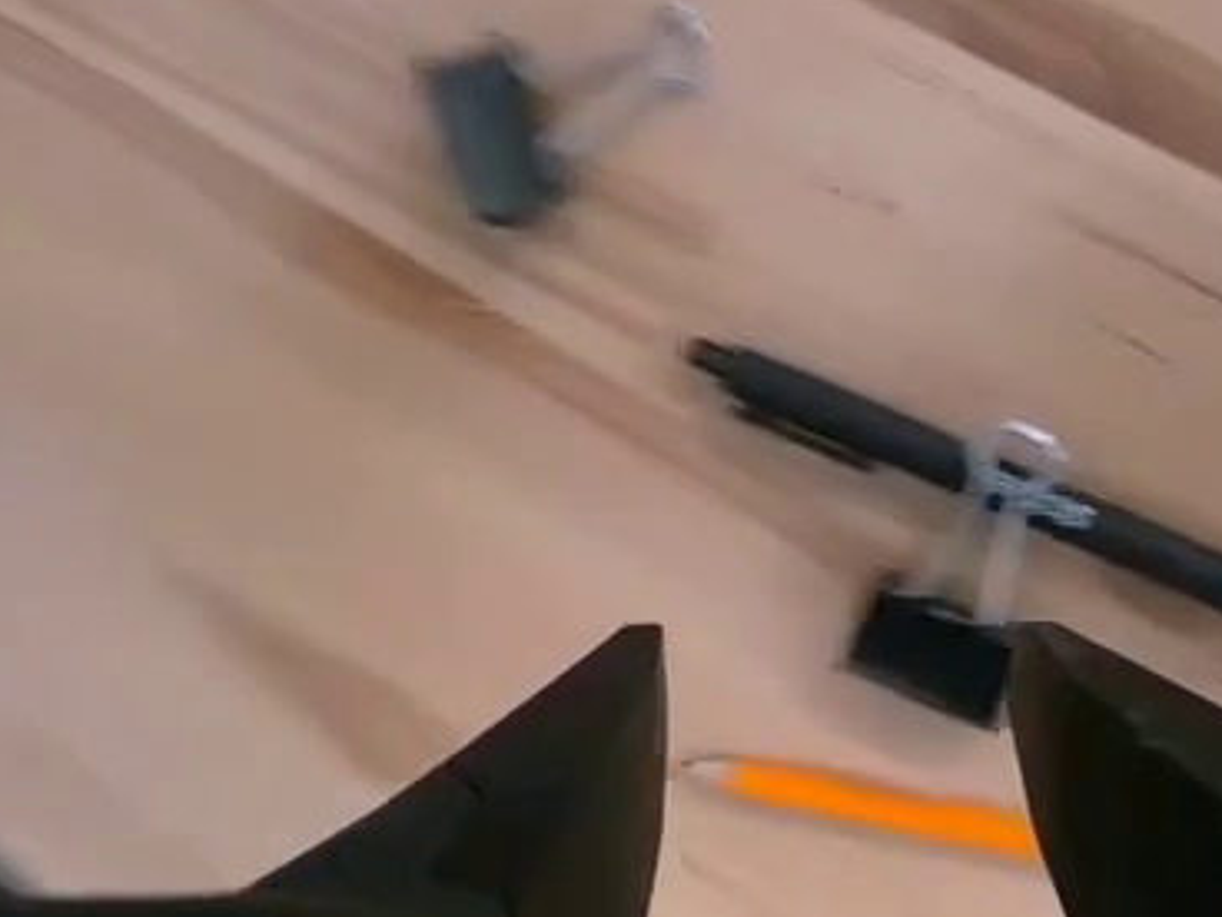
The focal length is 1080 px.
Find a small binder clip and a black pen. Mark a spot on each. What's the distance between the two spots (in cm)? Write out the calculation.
Small binder clip: pixel (516, 157), depth ~ 20.7 cm
Black pen: pixel (818, 413), depth ~ 20.4 cm
Difference across the image ~ 7.6 cm
Depth difference = 20.7 - 20.4 = 0.3 cm
Straight-line distance = sqrt(difference across the image**2 + depth difference**2) = sqrt(7.6**2 + 0.3**2) = 7.6 cm
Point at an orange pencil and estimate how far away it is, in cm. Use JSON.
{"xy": [974, 825], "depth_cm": 21.4}
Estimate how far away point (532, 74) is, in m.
0.212
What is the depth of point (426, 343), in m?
0.233
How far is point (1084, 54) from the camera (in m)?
0.183
